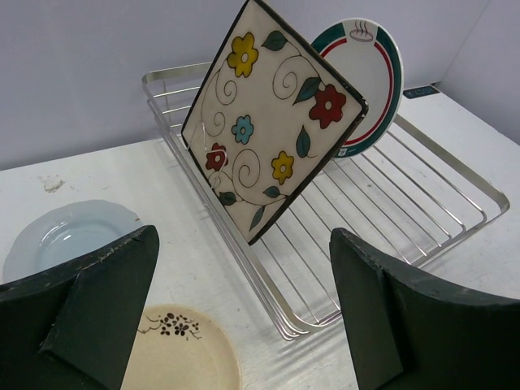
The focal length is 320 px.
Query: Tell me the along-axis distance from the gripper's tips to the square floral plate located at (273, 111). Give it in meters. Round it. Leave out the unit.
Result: 0.21
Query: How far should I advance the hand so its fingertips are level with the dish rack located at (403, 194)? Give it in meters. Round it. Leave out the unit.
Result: 0.25
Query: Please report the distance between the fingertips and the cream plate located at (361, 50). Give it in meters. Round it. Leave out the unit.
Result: 0.41
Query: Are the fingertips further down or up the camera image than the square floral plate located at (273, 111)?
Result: down
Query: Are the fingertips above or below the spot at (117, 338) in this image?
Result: above
